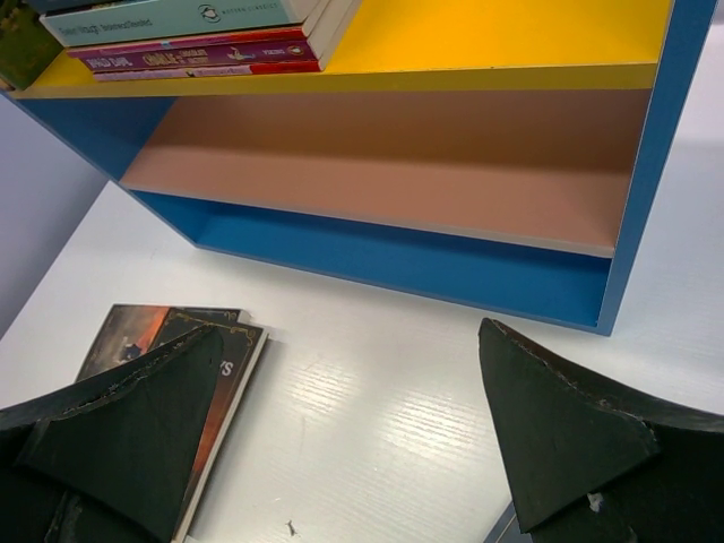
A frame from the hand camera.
(1) In terms of distance from the camera, does the spot at (657, 335) exceed the spot at (11, 391)? (Y/N)
Solution: N
(2) Could you check if the spot at (571, 312) is closer to the camera than 0.55 metres? (Y/N)
Solution: Y
(3) How far from the camera would you say the spot at (306, 154) is?
Solution: 0.400 metres
